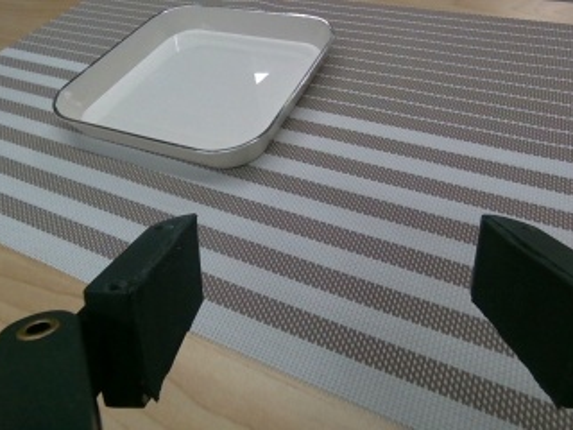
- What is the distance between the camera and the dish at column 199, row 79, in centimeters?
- 27.9 centimeters from the camera.
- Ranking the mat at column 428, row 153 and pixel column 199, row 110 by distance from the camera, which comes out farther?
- Pixel column 199, row 110.
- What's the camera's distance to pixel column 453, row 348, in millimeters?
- Pixel column 453, row 348 sits about 144 millimeters away.
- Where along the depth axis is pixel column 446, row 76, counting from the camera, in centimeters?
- 24.8 centimeters, roughly.
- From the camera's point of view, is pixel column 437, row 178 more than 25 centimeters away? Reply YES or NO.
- NO
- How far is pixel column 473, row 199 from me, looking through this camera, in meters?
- About 0.186 meters.
